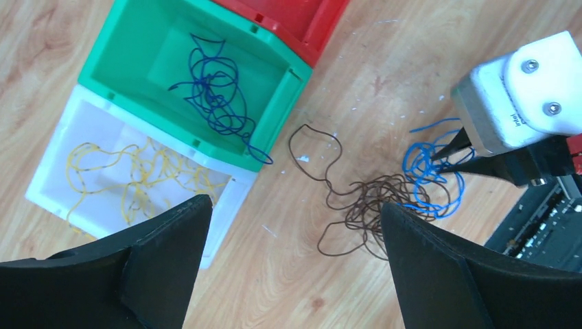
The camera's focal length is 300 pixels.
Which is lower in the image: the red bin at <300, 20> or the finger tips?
the finger tips
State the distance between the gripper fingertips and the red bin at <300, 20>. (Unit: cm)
25.3 cm
